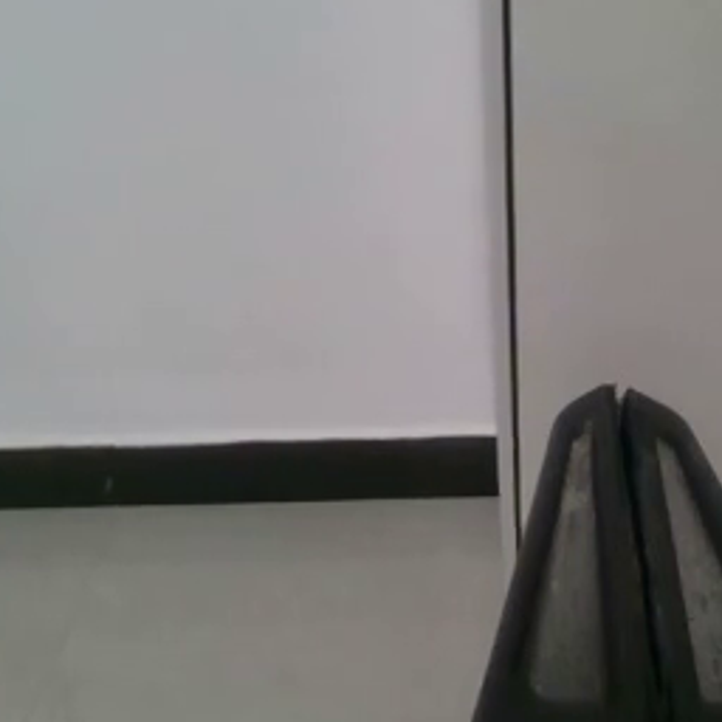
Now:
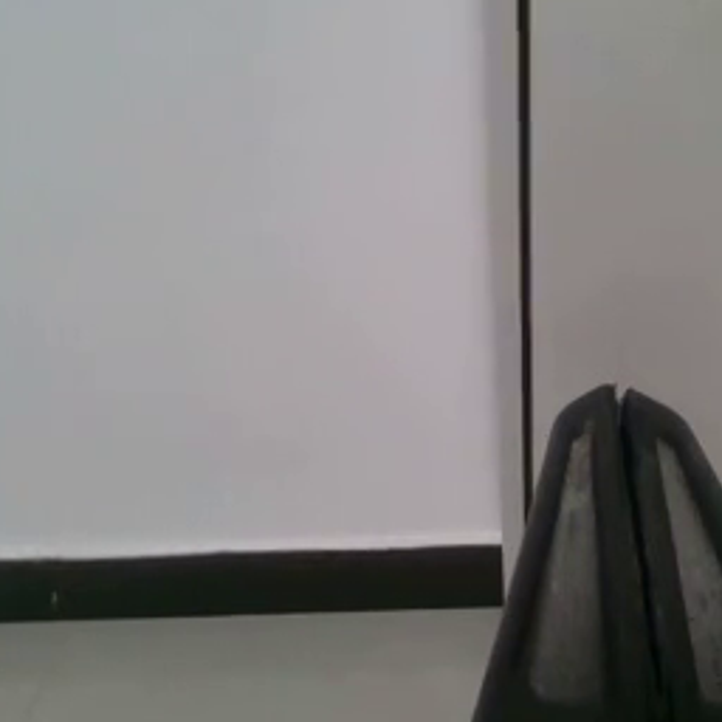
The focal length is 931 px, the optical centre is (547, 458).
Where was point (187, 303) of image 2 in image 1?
[233, 210]
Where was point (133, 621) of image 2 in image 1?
[177, 505]
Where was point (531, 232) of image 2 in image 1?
[512, 81]
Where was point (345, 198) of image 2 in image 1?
[367, 117]
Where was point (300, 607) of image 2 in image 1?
[322, 493]
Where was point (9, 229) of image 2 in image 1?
[88, 144]
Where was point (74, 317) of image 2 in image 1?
[138, 222]
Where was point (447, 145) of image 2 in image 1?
[451, 71]
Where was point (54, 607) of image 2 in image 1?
[110, 491]
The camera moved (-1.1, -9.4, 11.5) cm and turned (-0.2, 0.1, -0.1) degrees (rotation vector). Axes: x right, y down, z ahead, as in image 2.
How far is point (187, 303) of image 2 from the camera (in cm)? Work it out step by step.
Same point in image 1: (233, 210)
Lens distortion: small
Without the rotation = (233, 210) rotated by (0.2, -0.1, 0.1) degrees = (231, 206)
Disparity in y = 206 − 303 = -97 px
Pixels from centre = 206 − 458 = -252 px
Depth = (focal length × move down − pixels from centre × move ahead) / disparity = (931 × (-9.4) − (-252) × 11.5) / (-97) = (-8751.4 − (-2898)) / (-97) = -5853.4 / (-97) = 60.3 cm
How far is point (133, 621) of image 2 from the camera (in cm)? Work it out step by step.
Same point in image 1: (177, 505)
Lens distortion: small
Without the rotation = (177, 505) rotated by (0.2, -0.1, 0.1) degrees = (175, 501)
Disparity in y = 501 − 621 = -120 px
Pixels from centre = 501 − 458 = 43 px
Depth = (focal length × move down − pixels from centre × move ahead) / disparity = (931 × (-9.4) − 43 × 11.5) / (-120) = (-8751.4 − 494.5) / (-120) = -9245.9 / (-120) = 77.0 cm
